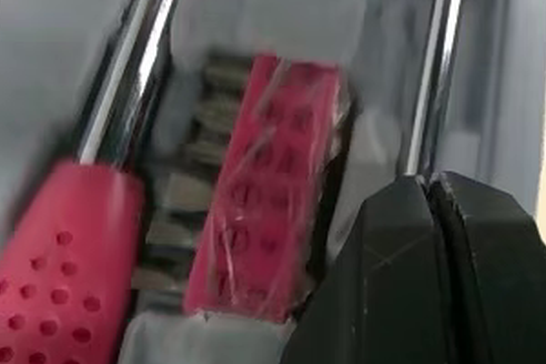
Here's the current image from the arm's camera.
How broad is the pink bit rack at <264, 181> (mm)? Maybe 17 millimeters.
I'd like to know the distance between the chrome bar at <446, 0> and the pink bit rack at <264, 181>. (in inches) Estimated: 2.0 inches.
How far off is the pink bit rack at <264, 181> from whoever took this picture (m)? 0.117 meters from the camera.
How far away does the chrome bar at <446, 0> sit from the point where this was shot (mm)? The chrome bar at <446, 0> sits about 138 millimeters away.
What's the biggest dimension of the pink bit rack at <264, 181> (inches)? Roughly 1.7 inches at its longest.
